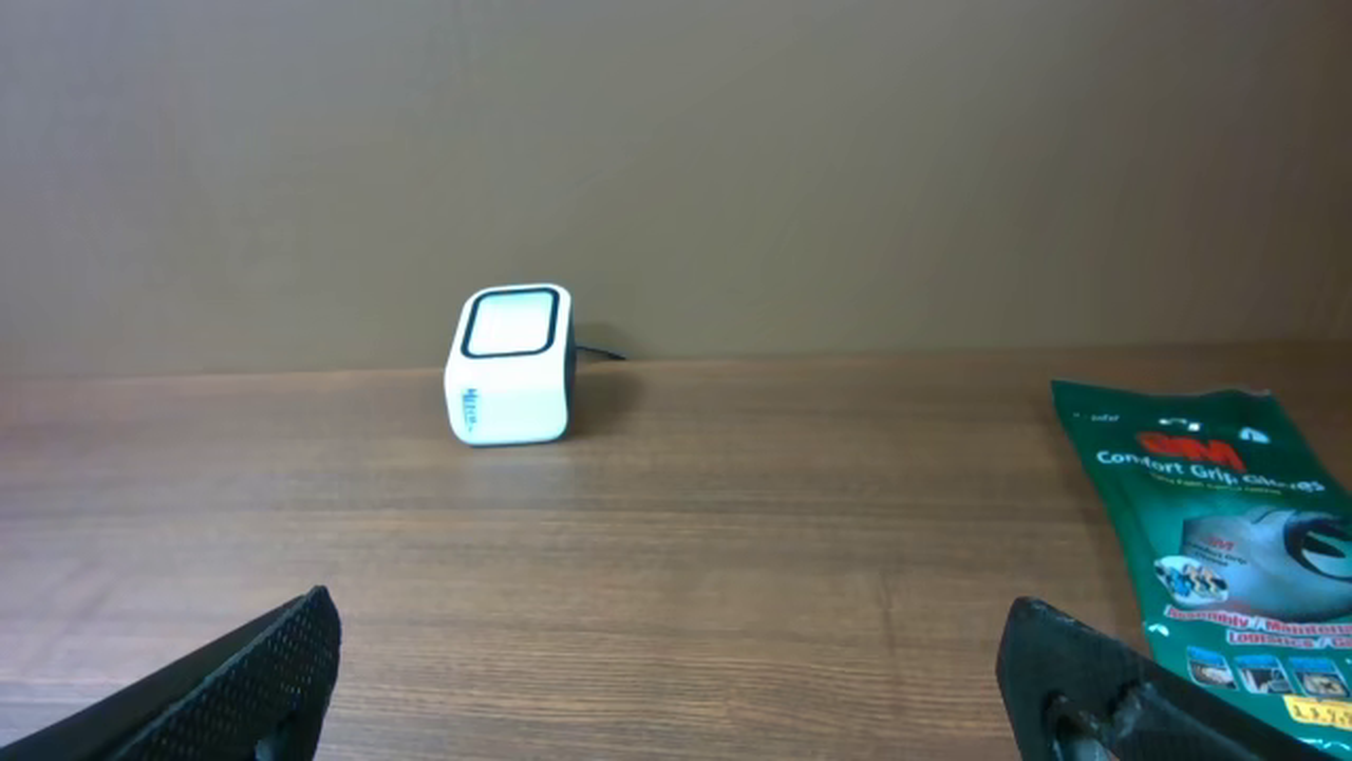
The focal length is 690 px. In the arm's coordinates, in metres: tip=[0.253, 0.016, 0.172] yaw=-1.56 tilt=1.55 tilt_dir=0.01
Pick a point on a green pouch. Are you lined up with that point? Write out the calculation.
Green pouch: at (1222, 495)
Going straight down, the gripper lands: below the picture
Offset right in the picture ≈ 0.306 m
Offset up in the picture ≈ 0.258 m
Picture right, in the arm's axes = (cos(yaw), sin(yaw)) = (cos(-1.56), sin(-1.56)) = (0.011, -1.000)
Picture up, in the arm's axes = (-sin(yaw), cos(yaw)) = (1.000, 0.011)
Move = offset right × picture right + offset up × picture up = 0.306 × (0.011, -1.000) + 0.258 × (1.000, 0.011) = (0.261, -0.303) m
Target = tip + move = (0.253, 0.016) + (0.261, -0.303) = (0.514, -0.287) m
Distance to move = √(0.261² + (-0.303)²) = 0.400 m
Lined up (within 0.02 m)? 0.400 ≥ 0.02, so no
